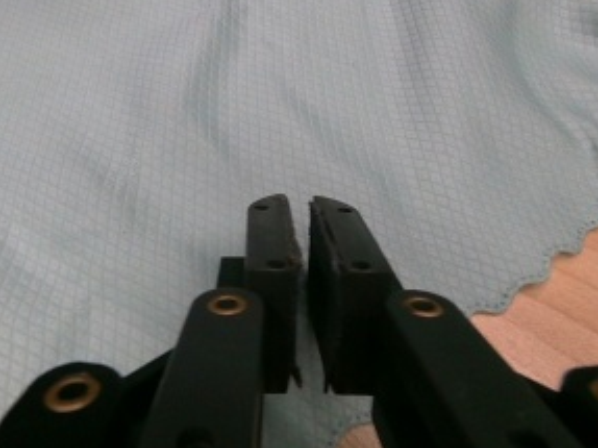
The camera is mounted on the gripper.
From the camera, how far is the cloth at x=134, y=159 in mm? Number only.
124

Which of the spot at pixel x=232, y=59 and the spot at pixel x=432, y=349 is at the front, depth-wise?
spot at pixel x=432, y=349

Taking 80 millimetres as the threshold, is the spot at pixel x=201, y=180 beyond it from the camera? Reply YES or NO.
YES.

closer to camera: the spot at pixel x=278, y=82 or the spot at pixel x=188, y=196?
spot at pixel x=188, y=196

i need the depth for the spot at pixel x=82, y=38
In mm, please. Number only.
144

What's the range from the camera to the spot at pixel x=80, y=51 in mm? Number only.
141

